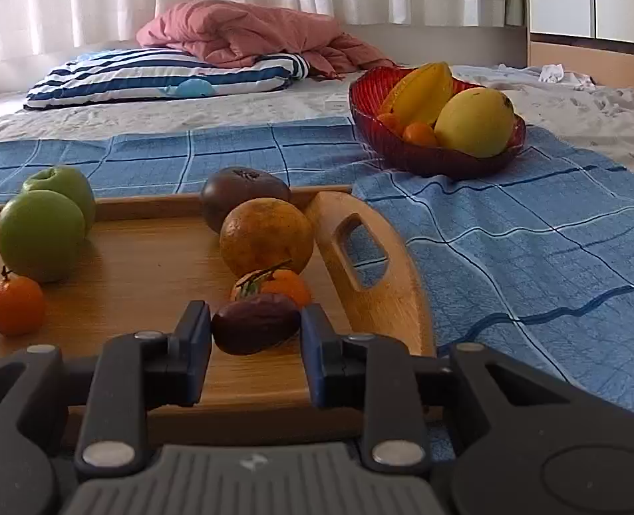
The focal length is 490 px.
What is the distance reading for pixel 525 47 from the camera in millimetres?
1741

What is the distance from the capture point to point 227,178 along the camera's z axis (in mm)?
339

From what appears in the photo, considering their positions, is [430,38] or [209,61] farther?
[430,38]

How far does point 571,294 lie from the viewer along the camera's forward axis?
289 millimetres

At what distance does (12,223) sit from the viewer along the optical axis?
25.9 centimetres

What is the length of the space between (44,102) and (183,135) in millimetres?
681

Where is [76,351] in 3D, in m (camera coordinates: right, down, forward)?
(-0.119, 0.051, 0.228)

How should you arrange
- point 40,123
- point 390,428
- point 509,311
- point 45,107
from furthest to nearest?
point 45,107, point 40,123, point 509,311, point 390,428

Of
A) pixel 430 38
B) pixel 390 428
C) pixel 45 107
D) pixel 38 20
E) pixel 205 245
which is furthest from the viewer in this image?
pixel 430 38

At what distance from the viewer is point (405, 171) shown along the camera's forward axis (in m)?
0.524

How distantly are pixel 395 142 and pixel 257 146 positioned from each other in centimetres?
17.9

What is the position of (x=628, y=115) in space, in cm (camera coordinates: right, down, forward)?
(58.3, -23.4, 75.8)

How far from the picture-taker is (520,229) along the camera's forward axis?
0.369m

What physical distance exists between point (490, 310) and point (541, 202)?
0.693ft

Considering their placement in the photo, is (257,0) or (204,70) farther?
(257,0)

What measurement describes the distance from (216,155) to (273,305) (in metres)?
0.466

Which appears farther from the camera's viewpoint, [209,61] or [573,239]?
[209,61]

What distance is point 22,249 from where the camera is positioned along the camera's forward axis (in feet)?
0.852

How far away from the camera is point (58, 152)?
0.583 meters

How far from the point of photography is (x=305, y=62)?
4.181 feet

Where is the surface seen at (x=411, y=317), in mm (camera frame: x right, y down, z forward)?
(43, 28, 224)

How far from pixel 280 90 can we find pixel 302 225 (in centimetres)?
92.8

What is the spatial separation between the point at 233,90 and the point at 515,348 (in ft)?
3.251
